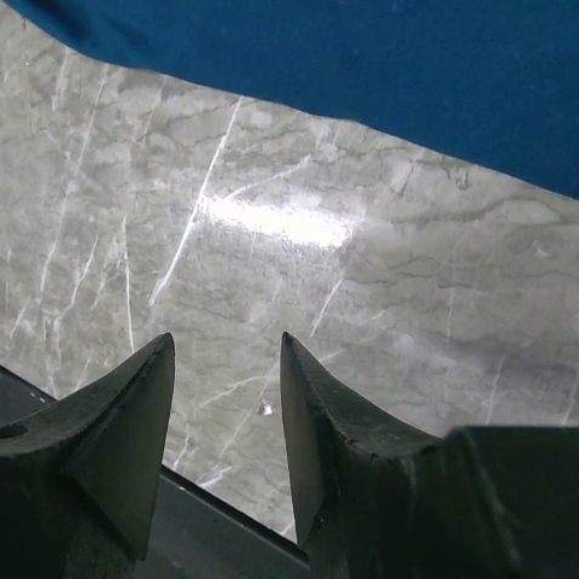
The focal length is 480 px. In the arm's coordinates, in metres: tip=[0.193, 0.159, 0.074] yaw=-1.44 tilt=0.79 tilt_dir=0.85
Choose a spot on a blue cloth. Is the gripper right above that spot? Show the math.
Blue cloth: pixel (504, 85)
Spot straight below the gripper: (316, 292)
Gap right in the picture ≈ 0.061 m
Gap up in the picture ≈ 0.079 m
Picture right, in the arm's axes = (cos(yaw), sin(yaw)) = (cos(-1.44), sin(-1.44)) = (0.130, -0.991)
Picture up, in the arm's axes = (-sin(yaw), cos(yaw)) = (0.991, 0.130)
Move = gap right × picture right + gap up × picture up = 0.061 × (0.130, -0.991) + 0.079 × (0.991, 0.130) = (0.086, -0.050) m
New position = tip + move = (0.193, 0.159) + (0.086, -0.050) = (0.279, 0.109) m
Distance to move = √(0.086² + (-0.050)²) = 0.099 m
Lined up (within 0.02 m)? 0.099 ≥ 0.02, so no
